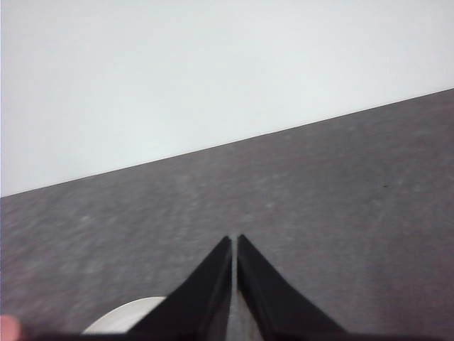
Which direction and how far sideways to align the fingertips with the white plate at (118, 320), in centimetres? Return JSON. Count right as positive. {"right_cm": -15.0}
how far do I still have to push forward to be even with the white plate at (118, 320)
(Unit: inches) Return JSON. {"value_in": 8.6}
